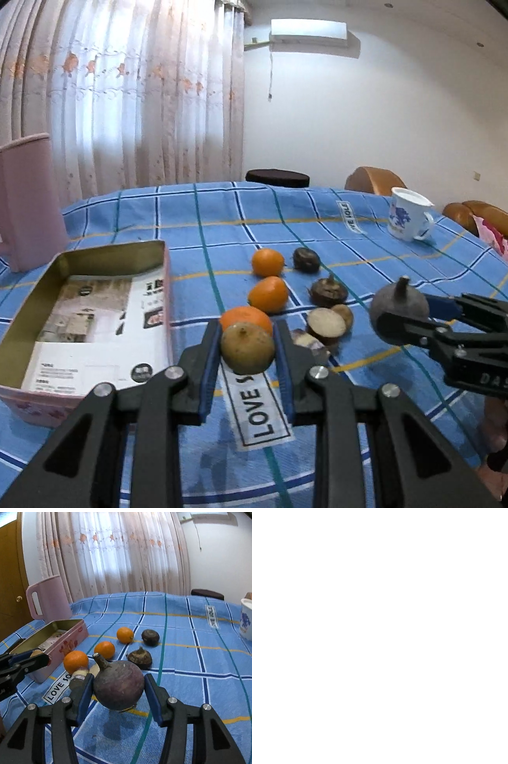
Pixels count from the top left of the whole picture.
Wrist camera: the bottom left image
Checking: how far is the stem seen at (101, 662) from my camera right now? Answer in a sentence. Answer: From where the picture was taken, the stem seen at (101, 662) is about 10.1 cm away.
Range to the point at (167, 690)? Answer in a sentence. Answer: In this image, the depth of the point at (167, 690) is roughly 15.3 cm.
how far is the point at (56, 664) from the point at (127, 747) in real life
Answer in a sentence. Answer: The straight-line distance between the point at (127, 747) and the point at (56, 664) is 21.0 cm.
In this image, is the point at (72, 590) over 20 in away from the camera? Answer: yes
